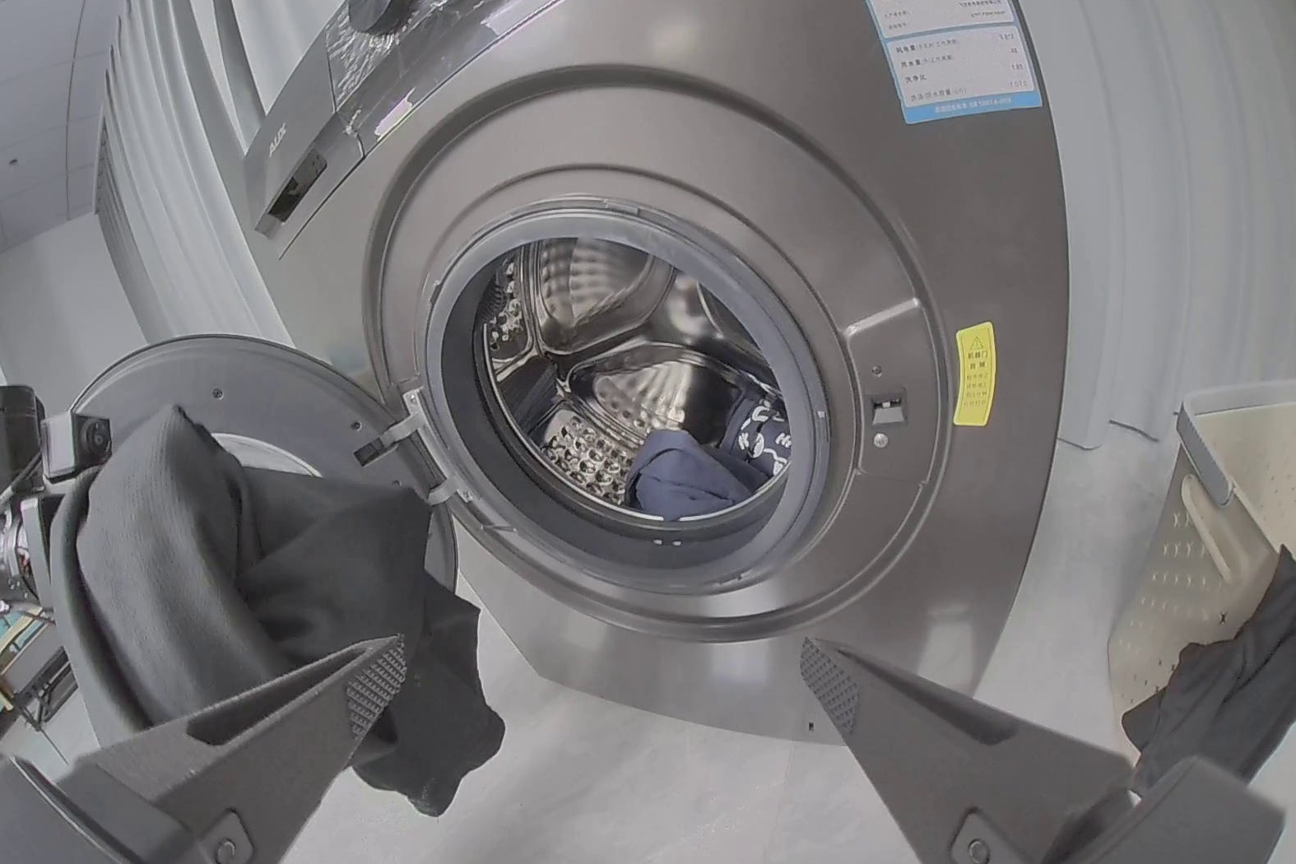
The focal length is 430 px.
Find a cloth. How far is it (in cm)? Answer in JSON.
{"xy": [676, 479], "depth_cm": 43.5}
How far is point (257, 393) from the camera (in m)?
0.313
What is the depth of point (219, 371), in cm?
29.4
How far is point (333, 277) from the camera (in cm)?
34.6
